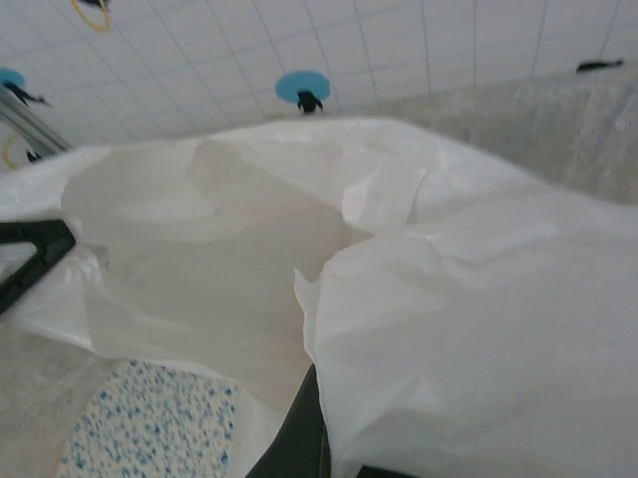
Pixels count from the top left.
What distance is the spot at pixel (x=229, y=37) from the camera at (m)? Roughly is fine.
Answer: 0.54 meters
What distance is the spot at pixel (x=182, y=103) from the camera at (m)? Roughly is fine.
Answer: 0.66 meters
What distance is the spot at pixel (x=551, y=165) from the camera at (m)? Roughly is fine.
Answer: 0.41 meters
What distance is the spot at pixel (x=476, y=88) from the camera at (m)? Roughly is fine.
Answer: 0.51 meters
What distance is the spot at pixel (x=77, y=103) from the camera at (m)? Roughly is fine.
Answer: 0.70 meters
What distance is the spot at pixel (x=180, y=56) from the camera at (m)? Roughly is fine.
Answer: 0.58 meters
